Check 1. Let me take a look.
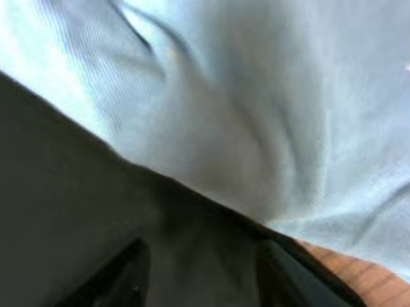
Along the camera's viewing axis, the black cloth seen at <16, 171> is 11.4 cm out.
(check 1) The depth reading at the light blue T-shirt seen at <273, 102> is 7.5 cm.
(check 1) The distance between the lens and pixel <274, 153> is 8.0 cm.
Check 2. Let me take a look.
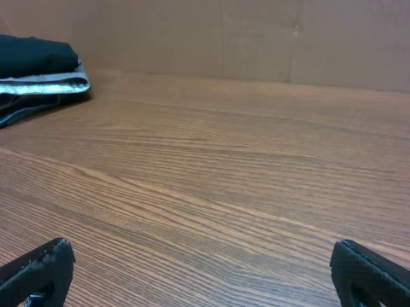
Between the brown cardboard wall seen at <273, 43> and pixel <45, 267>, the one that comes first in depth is pixel <45, 267>.
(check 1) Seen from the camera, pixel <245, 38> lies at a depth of 7.1 cm.
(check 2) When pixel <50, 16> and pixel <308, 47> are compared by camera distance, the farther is pixel <50, 16>.
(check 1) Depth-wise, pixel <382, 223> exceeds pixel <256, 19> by 2.3 cm.
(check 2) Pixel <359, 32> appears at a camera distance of 49.8 cm.
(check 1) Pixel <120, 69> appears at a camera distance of 7.4 cm.
